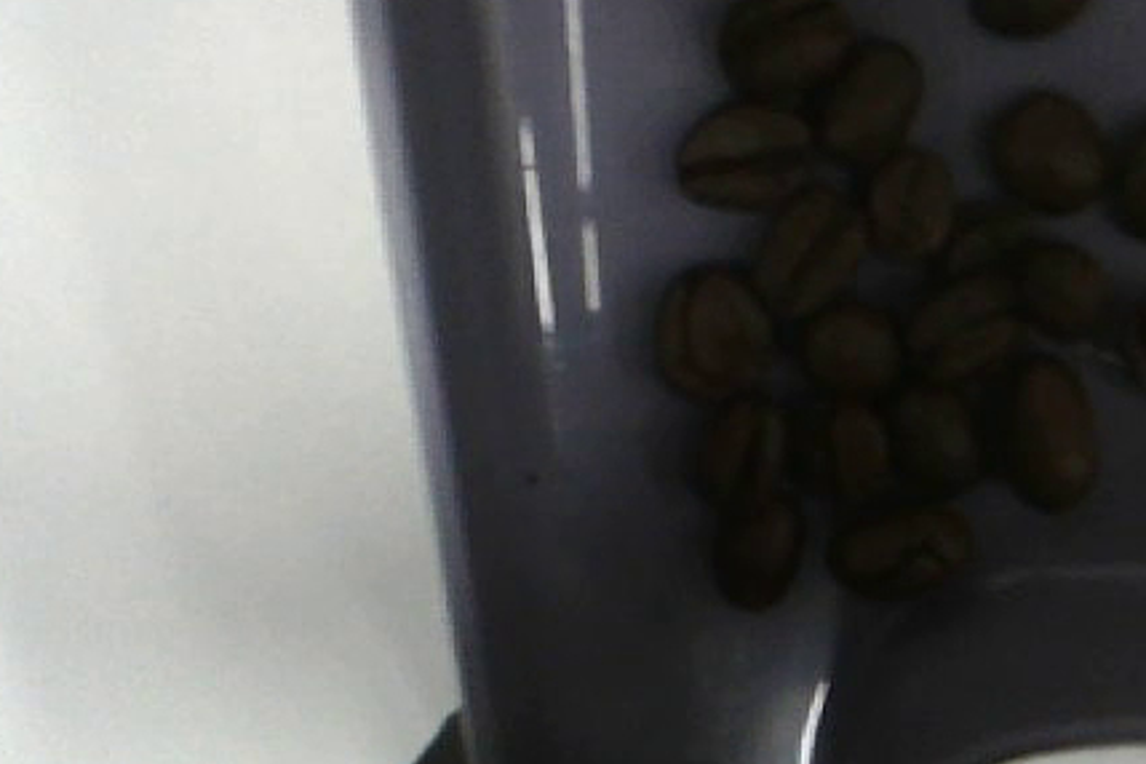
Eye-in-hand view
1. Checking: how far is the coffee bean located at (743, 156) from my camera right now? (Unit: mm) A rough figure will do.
Roughly 101 mm
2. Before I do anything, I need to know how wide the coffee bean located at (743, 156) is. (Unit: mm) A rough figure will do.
Roughly 10 mm
